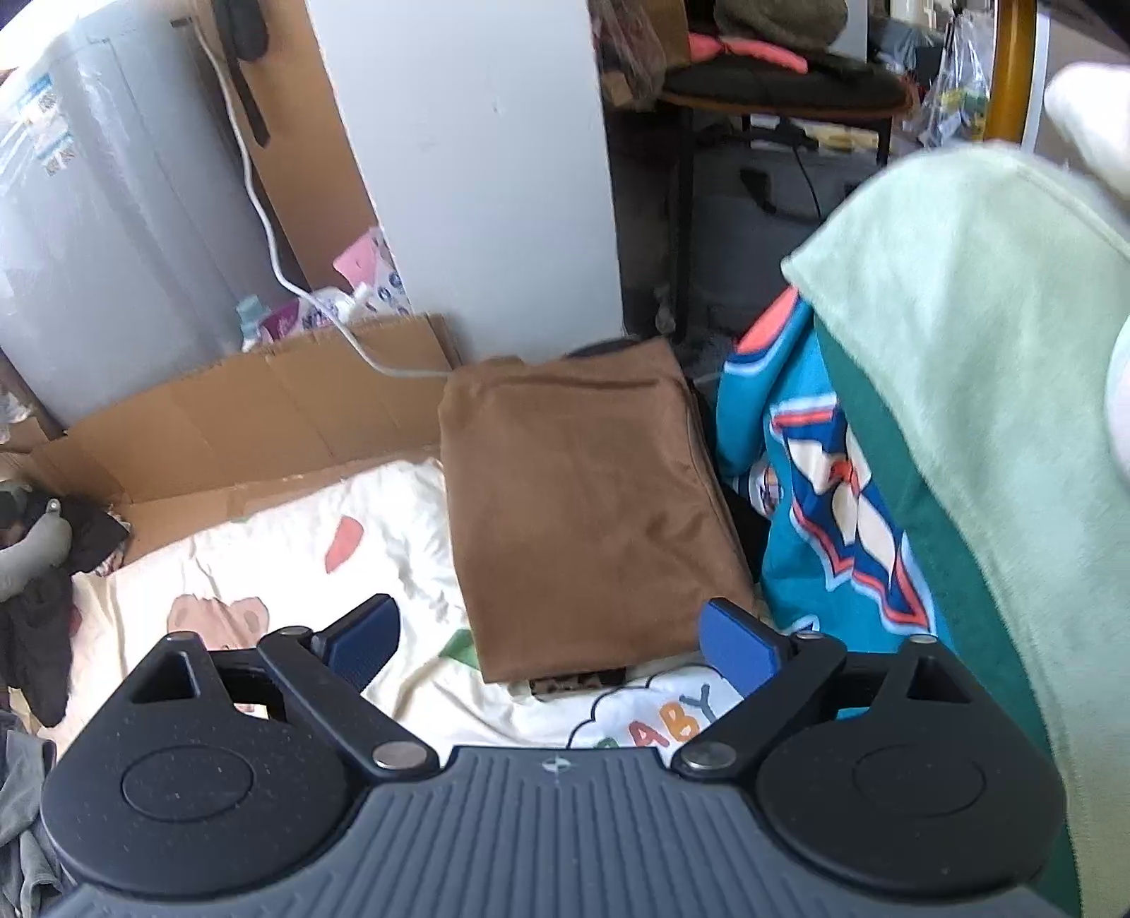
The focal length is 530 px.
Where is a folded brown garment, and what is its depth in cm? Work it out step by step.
Position in the image: (585, 509)
Endpoints: (451, 544), (714, 472)
Apparent size = √((714 − 451)² + (544 − 472)²) = 273 px
Physical size ≈ 26.2 cm
Depth = focal length × physical size ÷ apparent size = 530 × 26.2 ÷ 273 = 50.9 cm
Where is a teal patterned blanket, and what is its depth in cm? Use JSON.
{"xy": [811, 509], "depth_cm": 34.6}
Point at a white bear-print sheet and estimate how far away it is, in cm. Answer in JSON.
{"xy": [282, 565], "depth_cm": 62.3}
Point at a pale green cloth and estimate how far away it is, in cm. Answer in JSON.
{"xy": [989, 352], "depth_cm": 15.8}
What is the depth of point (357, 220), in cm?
72.4
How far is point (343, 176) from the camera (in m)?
0.656
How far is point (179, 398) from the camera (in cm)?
60.5
